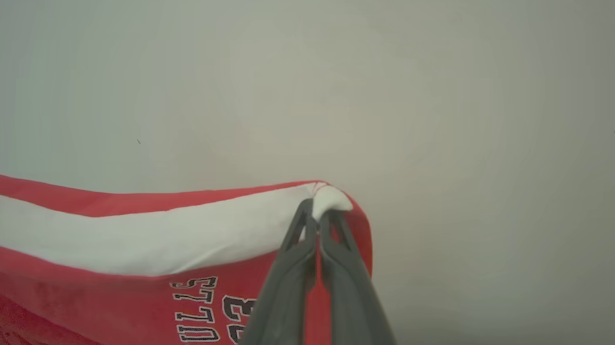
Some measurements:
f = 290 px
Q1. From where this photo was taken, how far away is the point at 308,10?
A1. approximately 317 mm

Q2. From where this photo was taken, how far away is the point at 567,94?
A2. approximately 269 mm

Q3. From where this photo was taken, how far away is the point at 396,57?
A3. approximately 305 mm

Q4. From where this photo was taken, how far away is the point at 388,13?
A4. approximately 297 mm

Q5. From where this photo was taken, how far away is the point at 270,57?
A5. approximately 338 mm

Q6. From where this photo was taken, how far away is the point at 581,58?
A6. approximately 260 mm

